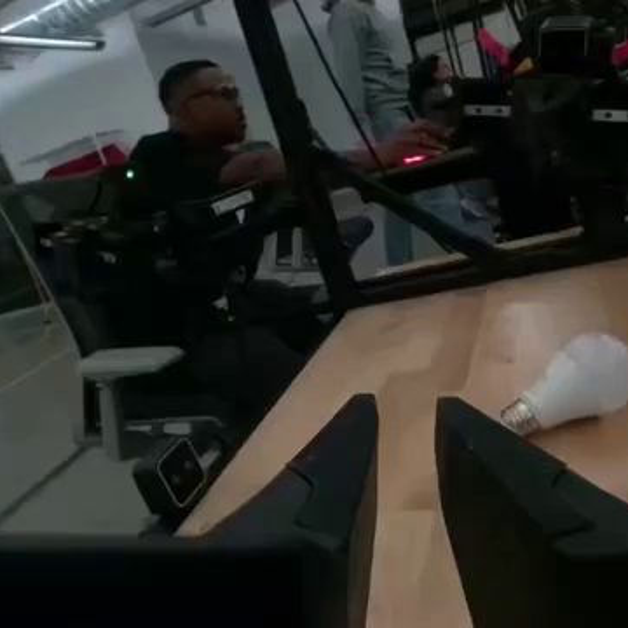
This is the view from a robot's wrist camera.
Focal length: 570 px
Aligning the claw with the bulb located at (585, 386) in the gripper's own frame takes 15.4 cm to the right and 12.8 cm down.
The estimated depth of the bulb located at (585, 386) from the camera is 39.6 cm.
